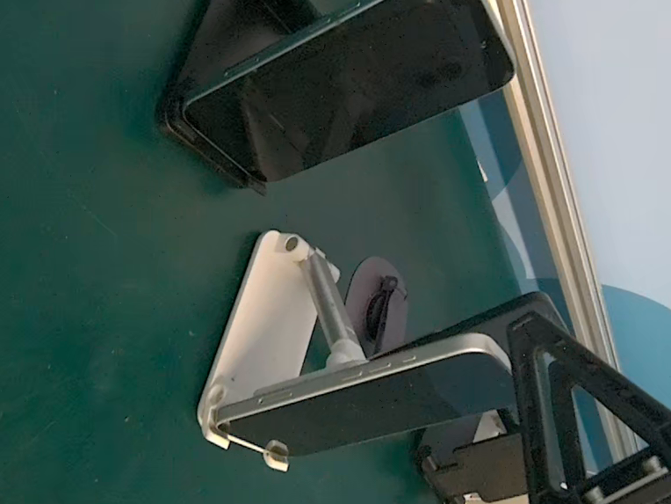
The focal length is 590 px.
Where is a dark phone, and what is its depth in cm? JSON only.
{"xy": [403, 58], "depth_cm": 25.0}
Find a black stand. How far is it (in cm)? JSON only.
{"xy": [256, 10], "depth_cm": 33.7}
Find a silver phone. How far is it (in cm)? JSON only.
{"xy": [427, 383], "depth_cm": 25.8}
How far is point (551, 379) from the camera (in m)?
0.223
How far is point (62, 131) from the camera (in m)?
0.255
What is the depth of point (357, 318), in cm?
42.2
